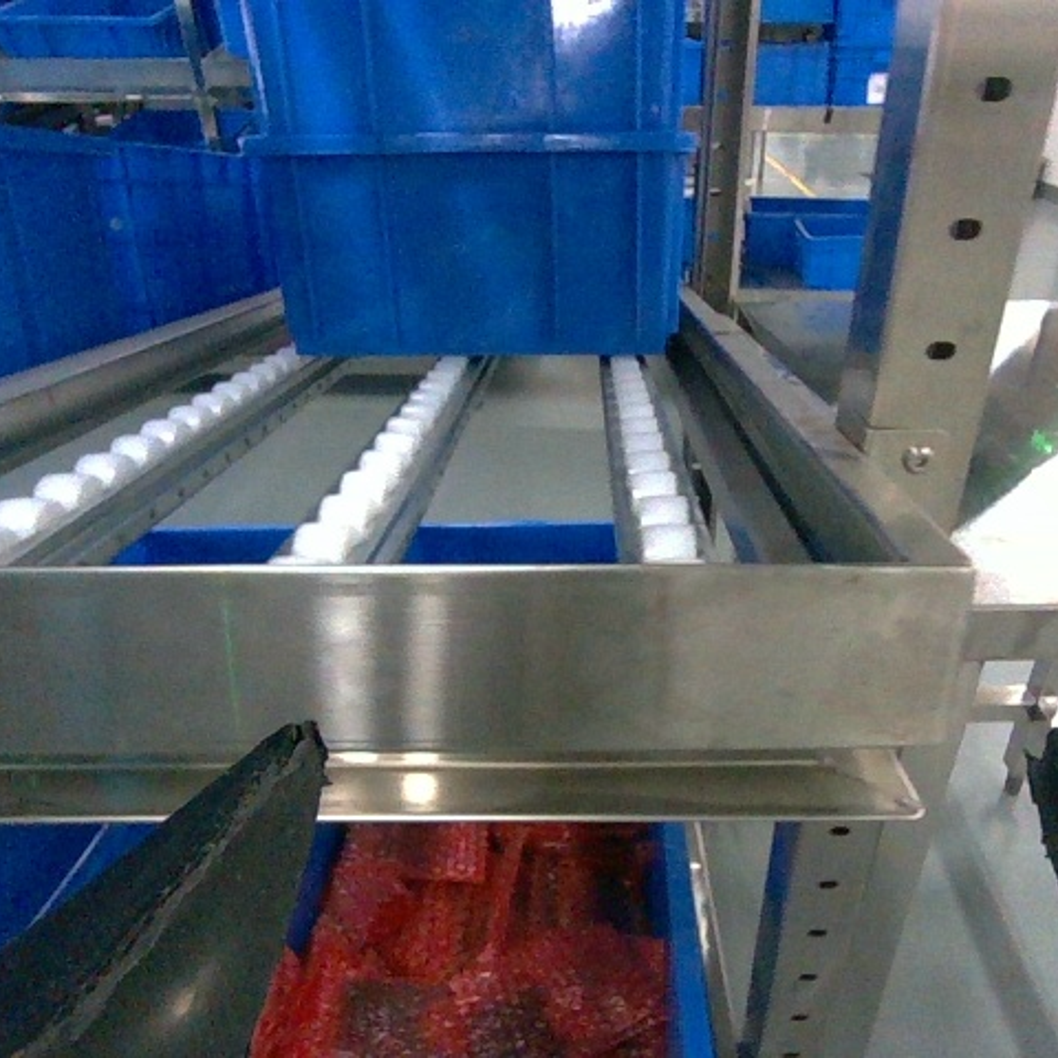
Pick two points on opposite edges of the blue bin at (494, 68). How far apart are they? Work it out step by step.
Actual size ≈ 30.8 cm
Endpoints: (256, 68), (677, 68)
Apparent size = 677 - 256 = 421 px
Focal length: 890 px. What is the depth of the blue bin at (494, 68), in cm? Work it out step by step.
Distance from the camera = focal length · actual size / apparent size = 890 · 30.8 / 421 = 65.1 cm
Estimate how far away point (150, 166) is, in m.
0.766
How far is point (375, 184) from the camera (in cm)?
68.0
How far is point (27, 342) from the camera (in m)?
0.618
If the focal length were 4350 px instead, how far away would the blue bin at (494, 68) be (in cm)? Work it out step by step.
Distance from the camera = focal length · actual size / apparent size = 4350 · 30.8 / 421 = 318.2 cm
